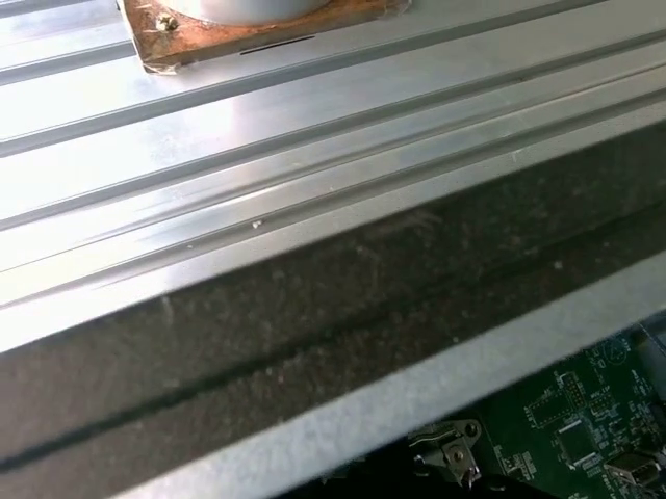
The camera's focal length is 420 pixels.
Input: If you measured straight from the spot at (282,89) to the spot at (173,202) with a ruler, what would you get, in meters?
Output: 0.087 meters
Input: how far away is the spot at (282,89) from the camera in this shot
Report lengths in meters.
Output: 0.233 meters
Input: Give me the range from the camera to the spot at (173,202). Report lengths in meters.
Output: 0.212 meters
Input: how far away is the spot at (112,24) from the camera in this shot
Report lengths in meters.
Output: 0.227 meters
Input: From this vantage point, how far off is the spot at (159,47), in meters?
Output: 0.219 meters
